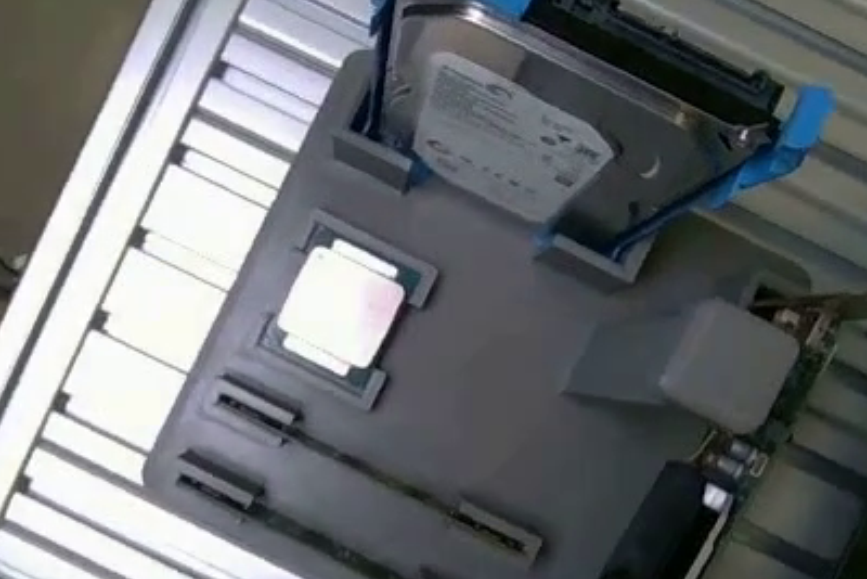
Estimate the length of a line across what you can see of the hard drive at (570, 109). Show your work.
Real size ≈ 9.7 cm
Edge pixels: (395, 18), (711, 182)
Apparent size = √((711 − 395)² + (182 − 18)²) = 356 px
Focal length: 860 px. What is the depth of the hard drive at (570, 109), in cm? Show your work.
Distance = focal length × real size / apparent size = 860 × 9.7 / 356 = 23.4 cm
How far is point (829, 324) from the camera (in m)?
0.278
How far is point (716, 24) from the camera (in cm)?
35.9
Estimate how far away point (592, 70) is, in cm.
21.0
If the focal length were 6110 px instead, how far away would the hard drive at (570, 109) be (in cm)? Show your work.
Distance = focal length × real size / apparent size = 6110 × 9.7 / 356 = 166.5 cm
